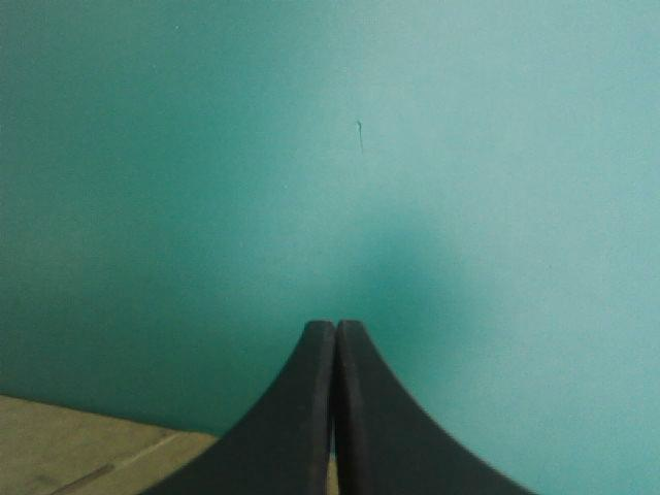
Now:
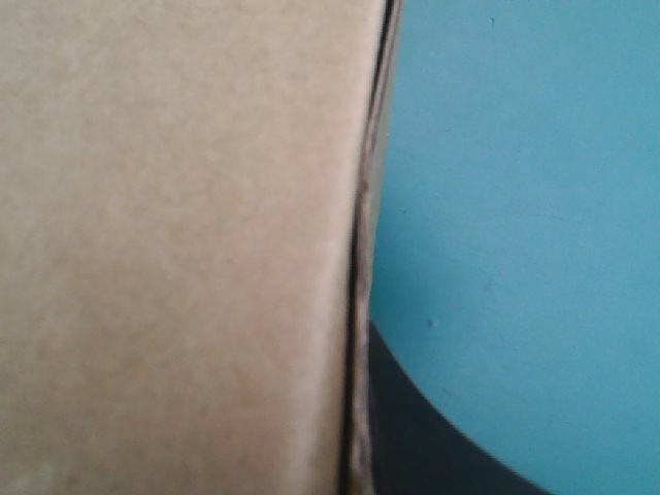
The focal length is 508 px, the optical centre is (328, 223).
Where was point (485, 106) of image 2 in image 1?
[358, 229]
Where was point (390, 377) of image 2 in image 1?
on the gripper
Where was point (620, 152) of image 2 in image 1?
[514, 277]
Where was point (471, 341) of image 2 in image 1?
out of view
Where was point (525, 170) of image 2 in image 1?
[408, 303]
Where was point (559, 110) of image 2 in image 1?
[442, 231]
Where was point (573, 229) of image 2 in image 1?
[467, 371]
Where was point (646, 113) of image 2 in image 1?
[541, 231]
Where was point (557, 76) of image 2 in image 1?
[437, 191]
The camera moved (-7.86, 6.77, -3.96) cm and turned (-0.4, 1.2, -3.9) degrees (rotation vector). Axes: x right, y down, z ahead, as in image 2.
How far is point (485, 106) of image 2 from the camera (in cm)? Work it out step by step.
Match in image 1: (358, 229)
Lens distortion: small
Without the rotation = (358, 229) rotated by (0.4, -1.2, 3.9) degrees = (347, 227)
Disparity in x = 347 - 485 = -138 px
Pixels from centre = 347 - 328 = 19 px
Depth = (focal length * move right - pixels from centre * move ahead) / disparity = (508 * (-7.86) - 19 * (-3.96)) / (-138) = (-3992.88 - (-75.24)) / (-138) = -3917.64 / (-138) = 28.4 cm
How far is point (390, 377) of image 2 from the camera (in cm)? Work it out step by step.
Match in image 1: it moves with the camera, so can't triangulate
Depth by eye ≈ 9.4 cm
